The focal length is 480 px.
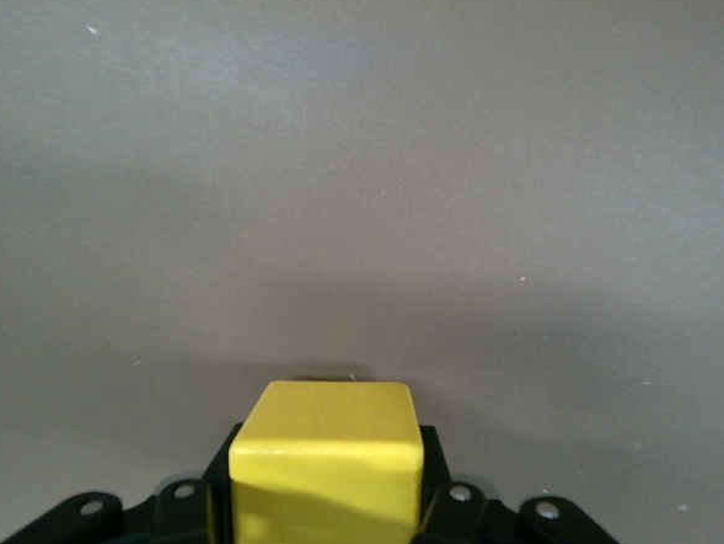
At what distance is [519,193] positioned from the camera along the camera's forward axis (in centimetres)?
17.2

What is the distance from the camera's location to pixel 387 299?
17.9cm

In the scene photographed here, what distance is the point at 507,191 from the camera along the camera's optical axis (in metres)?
0.172

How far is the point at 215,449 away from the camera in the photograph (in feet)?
0.624

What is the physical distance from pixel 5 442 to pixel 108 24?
16.6cm

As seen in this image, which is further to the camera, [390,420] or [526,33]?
[526,33]

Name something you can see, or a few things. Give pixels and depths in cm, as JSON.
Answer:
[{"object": "block", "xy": [326, 468], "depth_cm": 12.3}]

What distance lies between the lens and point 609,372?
183 millimetres

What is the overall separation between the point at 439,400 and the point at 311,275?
0.230ft

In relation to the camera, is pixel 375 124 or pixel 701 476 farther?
pixel 701 476

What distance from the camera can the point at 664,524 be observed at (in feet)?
0.635

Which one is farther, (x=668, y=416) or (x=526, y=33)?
(x=668, y=416)

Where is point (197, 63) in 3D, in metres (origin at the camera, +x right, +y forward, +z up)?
(-0.057, 0.166, 0.072)

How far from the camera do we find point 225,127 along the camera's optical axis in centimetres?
17.0

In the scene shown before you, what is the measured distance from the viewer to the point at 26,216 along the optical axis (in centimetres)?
17.6

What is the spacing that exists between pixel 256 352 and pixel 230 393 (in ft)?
0.065

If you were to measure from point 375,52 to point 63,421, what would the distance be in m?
0.185

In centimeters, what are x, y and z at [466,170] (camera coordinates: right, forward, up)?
(3.8, 17.1, 3.6)
